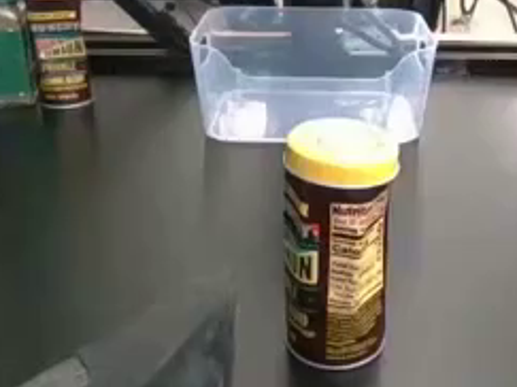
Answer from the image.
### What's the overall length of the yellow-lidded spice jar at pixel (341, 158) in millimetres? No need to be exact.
approx. 118 mm

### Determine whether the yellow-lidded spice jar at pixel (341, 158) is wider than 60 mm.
no

